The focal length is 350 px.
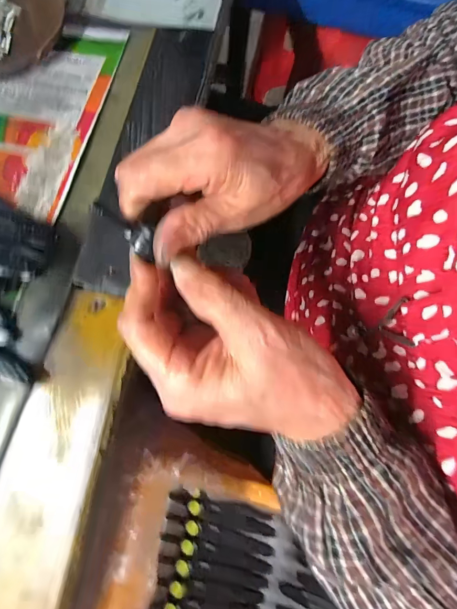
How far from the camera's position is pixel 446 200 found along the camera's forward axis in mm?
198

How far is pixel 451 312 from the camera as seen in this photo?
196mm

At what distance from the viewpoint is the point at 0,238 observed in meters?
0.20

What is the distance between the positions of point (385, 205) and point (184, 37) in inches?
8.06

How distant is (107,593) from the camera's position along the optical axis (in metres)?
0.30

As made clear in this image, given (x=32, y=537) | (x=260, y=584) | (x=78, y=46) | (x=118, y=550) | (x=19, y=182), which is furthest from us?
(x=260, y=584)

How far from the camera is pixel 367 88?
0.685 ft

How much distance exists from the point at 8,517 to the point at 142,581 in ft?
0.66

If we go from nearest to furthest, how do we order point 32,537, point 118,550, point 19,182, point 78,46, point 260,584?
point 32,537
point 19,182
point 78,46
point 118,550
point 260,584

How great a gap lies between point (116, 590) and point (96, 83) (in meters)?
0.41

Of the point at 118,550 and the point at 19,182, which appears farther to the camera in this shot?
the point at 118,550

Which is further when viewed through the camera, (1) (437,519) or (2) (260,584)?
(2) (260,584)

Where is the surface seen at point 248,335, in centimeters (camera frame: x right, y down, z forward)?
(0.7, 1.2, 16.0)

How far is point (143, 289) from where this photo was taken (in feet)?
0.56

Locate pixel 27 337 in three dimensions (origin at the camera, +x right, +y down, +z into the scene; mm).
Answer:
(-123, 18, 205)

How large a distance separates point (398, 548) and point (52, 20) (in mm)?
429

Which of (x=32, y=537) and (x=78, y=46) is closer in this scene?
(x=32, y=537)

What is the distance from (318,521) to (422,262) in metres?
0.14

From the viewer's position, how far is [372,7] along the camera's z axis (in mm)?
401

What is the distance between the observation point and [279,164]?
0.18 m

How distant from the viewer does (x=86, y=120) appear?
0.801 ft

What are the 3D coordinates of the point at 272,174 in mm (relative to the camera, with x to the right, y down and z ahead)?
(21, -68, 178)

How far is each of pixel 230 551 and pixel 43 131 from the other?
0.49 metres
